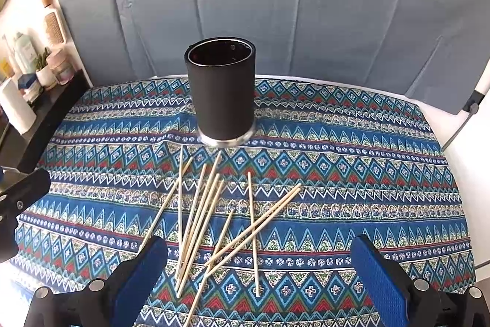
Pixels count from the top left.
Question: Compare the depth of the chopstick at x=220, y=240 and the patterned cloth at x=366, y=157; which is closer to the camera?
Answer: chopstick

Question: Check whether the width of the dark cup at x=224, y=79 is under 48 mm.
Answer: No

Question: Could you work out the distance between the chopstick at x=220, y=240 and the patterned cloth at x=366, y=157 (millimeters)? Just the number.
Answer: 314

